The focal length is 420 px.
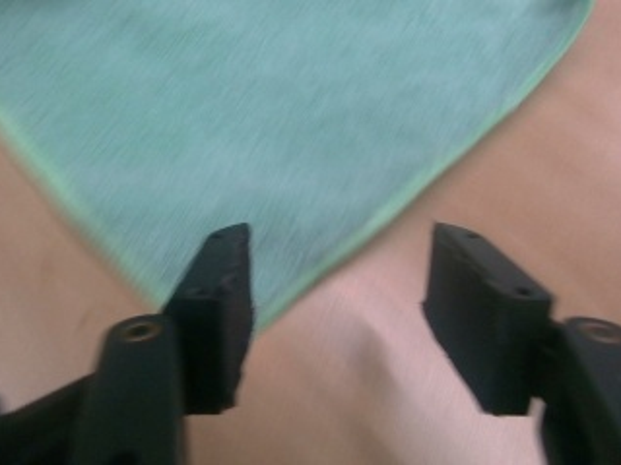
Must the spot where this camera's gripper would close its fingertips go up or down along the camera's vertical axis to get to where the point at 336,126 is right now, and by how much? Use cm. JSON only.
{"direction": "up", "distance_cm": 5.3}

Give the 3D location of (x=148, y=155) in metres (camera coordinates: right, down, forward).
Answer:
(-0.069, -0.033, 0.178)

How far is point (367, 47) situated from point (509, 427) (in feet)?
0.565

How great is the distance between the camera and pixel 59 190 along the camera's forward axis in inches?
6.71

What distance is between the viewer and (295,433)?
0.443 ft

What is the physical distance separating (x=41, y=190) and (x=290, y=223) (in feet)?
0.339

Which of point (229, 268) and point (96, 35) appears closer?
point (229, 268)

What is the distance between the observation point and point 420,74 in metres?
0.199

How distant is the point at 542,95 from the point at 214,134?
0.150 metres

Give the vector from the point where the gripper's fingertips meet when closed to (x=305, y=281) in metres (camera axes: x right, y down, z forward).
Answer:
(-0.009, 0.012, 0.043)

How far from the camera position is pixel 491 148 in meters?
0.181

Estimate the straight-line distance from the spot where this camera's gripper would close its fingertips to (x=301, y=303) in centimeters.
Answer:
4.5

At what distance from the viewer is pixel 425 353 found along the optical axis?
145 millimetres

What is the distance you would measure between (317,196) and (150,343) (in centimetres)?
11.5

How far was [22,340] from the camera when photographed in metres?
0.145

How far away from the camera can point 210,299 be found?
6.9 cm

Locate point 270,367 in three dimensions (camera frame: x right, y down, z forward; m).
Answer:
(-0.014, 0.046, 0.143)

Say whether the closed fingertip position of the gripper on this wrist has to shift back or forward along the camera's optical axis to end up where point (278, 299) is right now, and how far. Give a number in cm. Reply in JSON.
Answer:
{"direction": "forward", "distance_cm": 4.0}

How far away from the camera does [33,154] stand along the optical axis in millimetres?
178

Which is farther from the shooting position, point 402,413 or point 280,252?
point 280,252

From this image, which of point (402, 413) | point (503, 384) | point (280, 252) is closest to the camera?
point (503, 384)

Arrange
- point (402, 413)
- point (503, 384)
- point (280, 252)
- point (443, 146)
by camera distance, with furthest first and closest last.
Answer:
point (443, 146) → point (280, 252) → point (402, 413) → point (503, 384)

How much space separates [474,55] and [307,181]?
0.354ft

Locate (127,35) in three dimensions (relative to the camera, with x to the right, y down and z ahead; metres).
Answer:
(-0.092, -0.098, 0.208)

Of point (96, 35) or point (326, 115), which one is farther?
point (96, 35)

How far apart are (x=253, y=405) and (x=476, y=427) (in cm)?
7.2

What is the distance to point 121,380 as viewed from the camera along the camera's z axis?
0.181 feet
